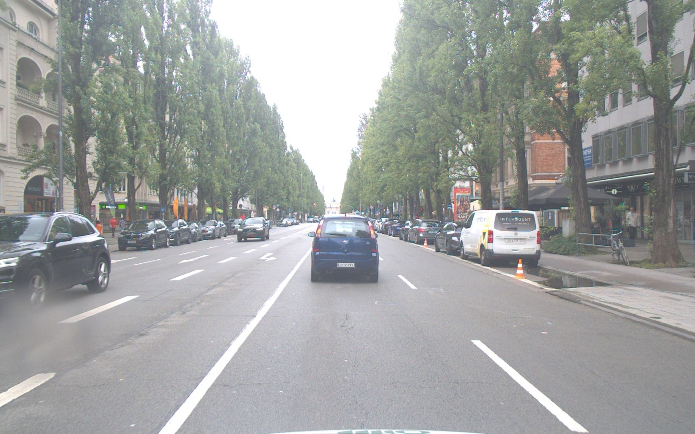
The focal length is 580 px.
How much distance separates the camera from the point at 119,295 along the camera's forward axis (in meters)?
11.9

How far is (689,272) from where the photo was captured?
52.2ft

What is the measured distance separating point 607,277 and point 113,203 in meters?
57.6

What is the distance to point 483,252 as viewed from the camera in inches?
794

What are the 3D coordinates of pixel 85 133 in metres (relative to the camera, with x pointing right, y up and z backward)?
(-17.11, 4.87, -37.34)

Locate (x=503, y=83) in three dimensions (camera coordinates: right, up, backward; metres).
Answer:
(7.06, 5.84, -27.47)

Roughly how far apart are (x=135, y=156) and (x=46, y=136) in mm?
10928

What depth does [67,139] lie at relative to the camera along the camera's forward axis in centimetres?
3976

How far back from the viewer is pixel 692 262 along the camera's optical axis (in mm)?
18552

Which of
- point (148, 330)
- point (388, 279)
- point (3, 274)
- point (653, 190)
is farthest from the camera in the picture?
point (653, 190)

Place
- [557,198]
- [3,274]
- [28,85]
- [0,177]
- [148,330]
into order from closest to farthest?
1. [148,330]
2. [3,274]
3. [557,198]
4. [0,177]
5. [28,85]

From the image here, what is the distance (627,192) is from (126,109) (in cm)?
3107

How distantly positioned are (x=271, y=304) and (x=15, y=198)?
122 feet

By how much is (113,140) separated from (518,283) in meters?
31.3

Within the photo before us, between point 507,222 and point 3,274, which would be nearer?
point 3,274

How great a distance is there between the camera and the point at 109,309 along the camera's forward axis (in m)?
9.93

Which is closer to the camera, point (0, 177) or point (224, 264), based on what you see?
point (224, 264)

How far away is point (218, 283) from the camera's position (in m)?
13.6

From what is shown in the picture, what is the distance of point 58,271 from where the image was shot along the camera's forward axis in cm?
1043

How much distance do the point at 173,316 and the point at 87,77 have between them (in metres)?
33.0

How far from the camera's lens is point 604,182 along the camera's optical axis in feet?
119

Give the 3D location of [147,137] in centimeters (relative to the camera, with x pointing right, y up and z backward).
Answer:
(-1700, 599, -4836)
